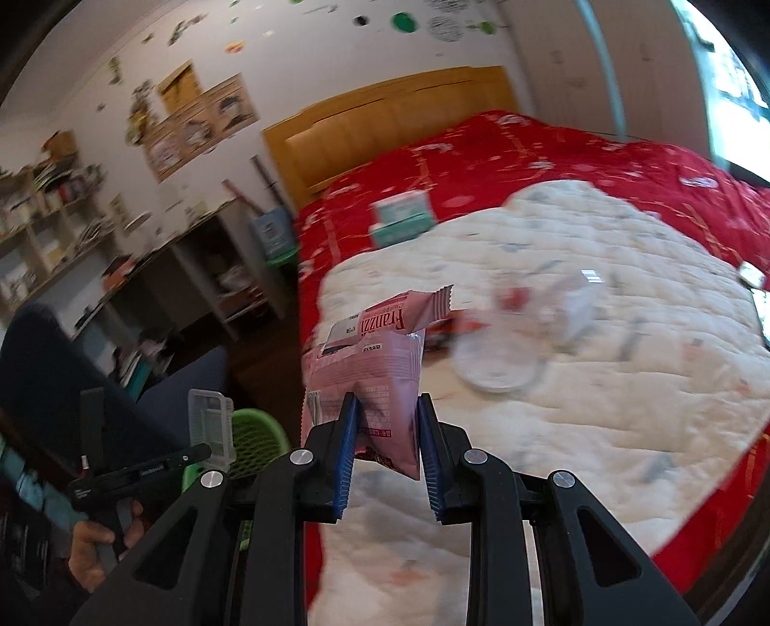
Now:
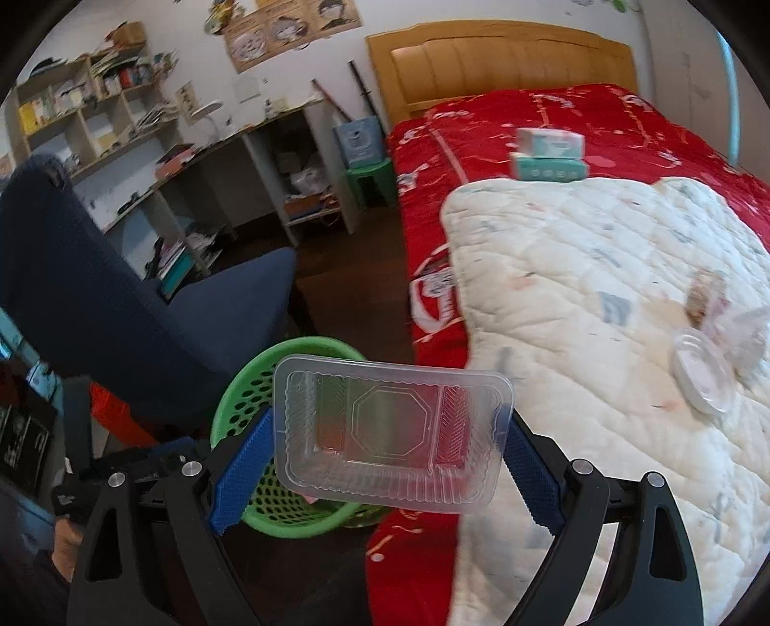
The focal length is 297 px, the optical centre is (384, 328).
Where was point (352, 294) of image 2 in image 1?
[290, 373]
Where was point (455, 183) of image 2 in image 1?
[332, 265]
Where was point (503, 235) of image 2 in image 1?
[347, 306]
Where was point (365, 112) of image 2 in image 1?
[274, 203]
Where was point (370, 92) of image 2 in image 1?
[275, 183]
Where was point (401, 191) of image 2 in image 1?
[300, 279]
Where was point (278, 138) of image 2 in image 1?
[203, 242]
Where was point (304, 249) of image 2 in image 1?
[243, 342]
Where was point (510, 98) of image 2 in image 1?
[393, 160]
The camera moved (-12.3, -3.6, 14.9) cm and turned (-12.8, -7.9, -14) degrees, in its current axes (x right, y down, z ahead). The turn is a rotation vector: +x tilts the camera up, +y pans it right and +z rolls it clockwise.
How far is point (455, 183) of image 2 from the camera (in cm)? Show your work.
Match in image 1: (332, 265)
Lens distortion: too large to triangulate
Estimated depth ≈ 56.3 cm
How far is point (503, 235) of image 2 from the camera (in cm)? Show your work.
Match in image 1: (347, 306)
Lens distortion: too large to triangulate
Estimated depth ≈ 34.1 cm
